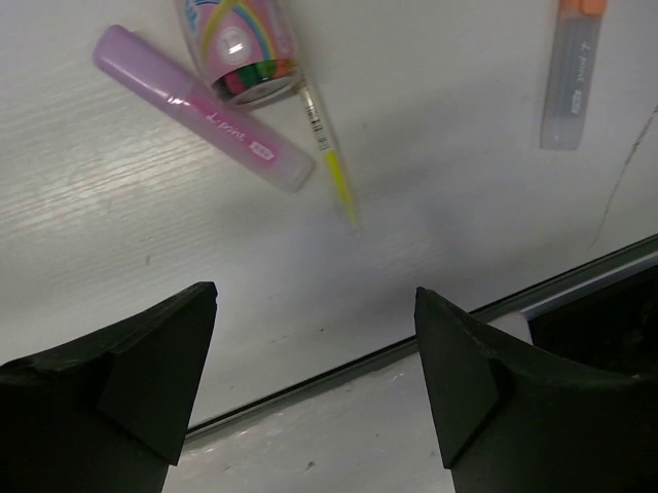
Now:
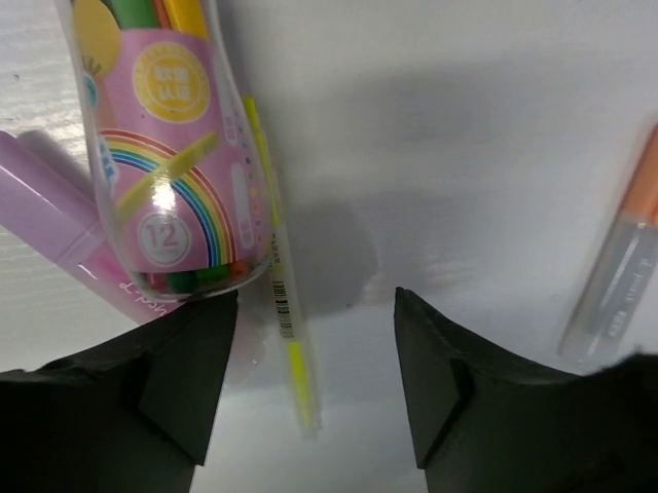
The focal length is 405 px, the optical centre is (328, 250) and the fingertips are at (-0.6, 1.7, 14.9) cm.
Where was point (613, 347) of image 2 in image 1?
[579, 126]
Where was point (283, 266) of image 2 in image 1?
[311, 94]
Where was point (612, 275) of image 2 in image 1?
[563, 64]
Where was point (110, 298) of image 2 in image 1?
[201, 131]
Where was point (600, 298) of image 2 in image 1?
[560, 86]
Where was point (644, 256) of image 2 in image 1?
[583, 40]
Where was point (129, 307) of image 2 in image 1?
[213, 135]
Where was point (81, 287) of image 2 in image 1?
[182, 130]
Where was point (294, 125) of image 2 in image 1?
out of view
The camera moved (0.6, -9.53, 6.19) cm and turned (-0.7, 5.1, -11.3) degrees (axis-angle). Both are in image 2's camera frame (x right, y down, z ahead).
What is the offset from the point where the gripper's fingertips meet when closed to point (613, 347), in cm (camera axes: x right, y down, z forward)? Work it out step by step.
Same point in image 1: (579, 126)
Lens distortion: small
With the camera's turn undone = (579, 126) rotated by (0.7, -5.1, 11.3) degrees = (551, 173)
Parallax in y = 173 - 347 = -174 px
Pixels from centre = 173 - 250 = -77 px
Depth = (focal length * move down - pixels from centre * move ahead) / parallax = (405 * (-9.53) - (-77) * 6.19) / (-174) = (-3859.65 - (-476.63)) / (-174) = -3383.02 / (-174) = 19.4 cm
Right of the camera ~ 13.8 cm
Down from the camera ~ 4.7 cm
Offset = (right, down, depth) - fingertips = (13.8, 4.7, 19.4) - (-0.6, 1.7, 14.9) = (14.4, 3.0, 4.5) cm
Between the fingers? no
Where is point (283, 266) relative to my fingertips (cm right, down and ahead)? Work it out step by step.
Same point in image 1: (311, 94)
Lens distortion: small
With the camera's turn undone = (311, 94) rotated by (0.7, -5.1, 11.3) degrees = (307, 84)
Parallax in y = 84 - 266 = -182 px
Pixels from centre = 84 - 250 = -166 px
Depth = (focal length * move down - pixels from centre * move ahead) / parallax = (405 * (-9.53) - (-166) * 6.19) / (-182) = (-3859.65 - (-1027.54)) / (-182) = -2832.11 / (-182) = 15.6 cm
Right of the camera = (x - centre x) * depth / focal length = (283 - 328) * 15.6 / 405 = -1.7 cm
Down from the camera = (y - centre y) * depth / focal length = (266 - 250) * 15.6 / 405 = 0.6 cm
Offset = (right, down, depth) - fingertips = (-1.7, 0.6, 15.6) - (-0.6, 1.7, 14.9) = (-1.1, -1.1, 0.7) cm
Between the fingers? maybe
